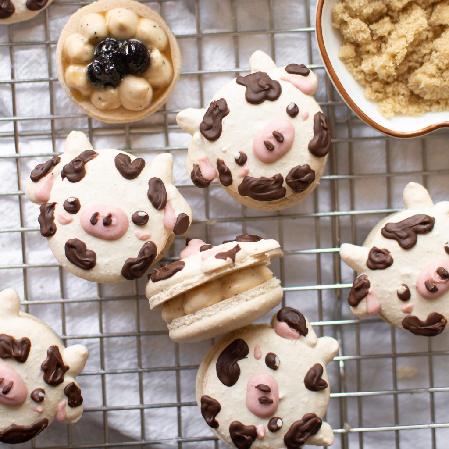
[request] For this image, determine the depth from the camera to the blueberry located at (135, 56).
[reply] Close to 26.7 cm.
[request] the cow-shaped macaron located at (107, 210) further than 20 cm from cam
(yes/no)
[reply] yes
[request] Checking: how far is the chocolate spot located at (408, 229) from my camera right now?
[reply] I'd say 26.2 cm.
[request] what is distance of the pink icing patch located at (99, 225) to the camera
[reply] The camera is 25.7 cm from the pink icing patch located at (99, 225).
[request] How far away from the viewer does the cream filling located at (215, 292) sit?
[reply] 25.3 cm, roughly.
